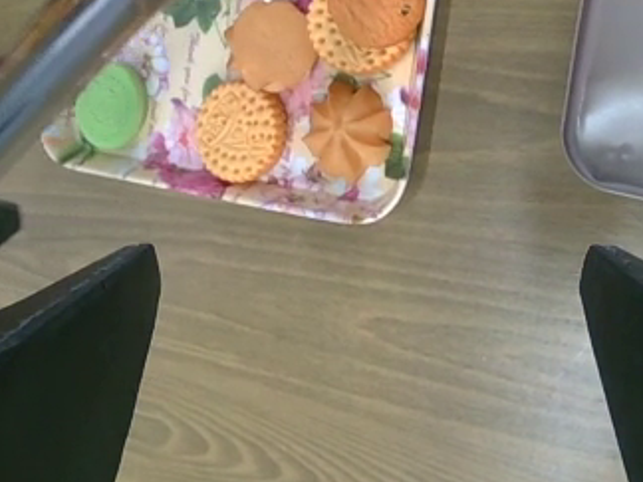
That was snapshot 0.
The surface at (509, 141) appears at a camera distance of 31.3 cm.
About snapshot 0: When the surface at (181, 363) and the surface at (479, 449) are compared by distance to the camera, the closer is the surface at (479, 449).
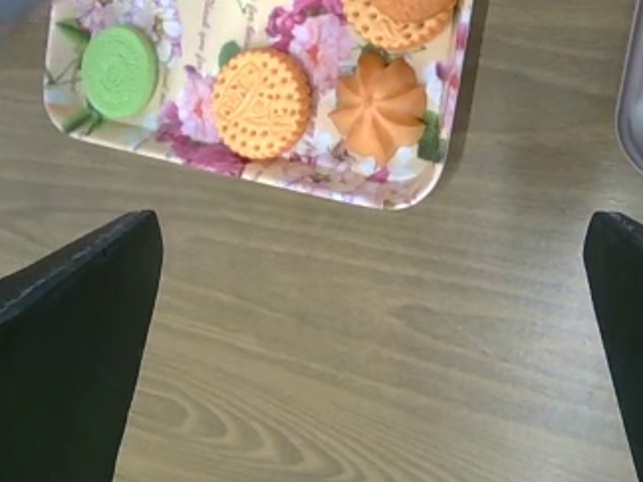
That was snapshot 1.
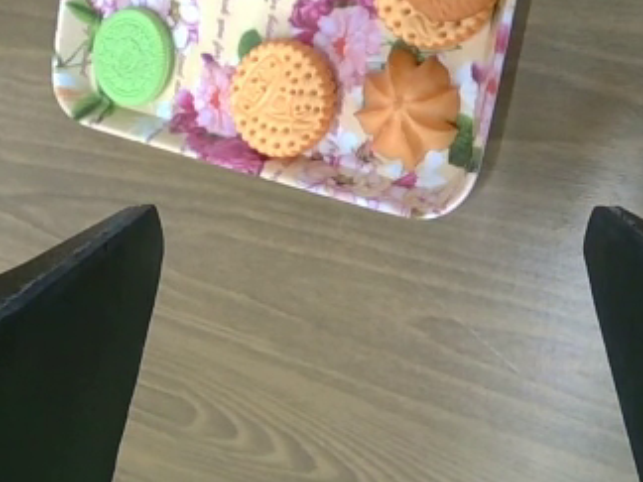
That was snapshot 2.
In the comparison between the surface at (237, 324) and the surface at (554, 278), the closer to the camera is the surface at (554, 278).
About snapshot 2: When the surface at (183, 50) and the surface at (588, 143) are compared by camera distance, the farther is the surface at (183, 50).
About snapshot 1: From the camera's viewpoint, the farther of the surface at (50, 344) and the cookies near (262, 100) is the cookies near (262, 100).
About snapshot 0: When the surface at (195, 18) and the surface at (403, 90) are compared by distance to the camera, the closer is the surface at (403, 90).
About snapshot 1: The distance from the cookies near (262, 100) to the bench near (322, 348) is 11.1 cm.
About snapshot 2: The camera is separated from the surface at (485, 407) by 30.6 cm.
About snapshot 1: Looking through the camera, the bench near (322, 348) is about 34.9 cm away.
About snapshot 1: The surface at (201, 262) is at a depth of 37.5 cm.
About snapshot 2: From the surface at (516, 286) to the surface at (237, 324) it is 13.1 cm.
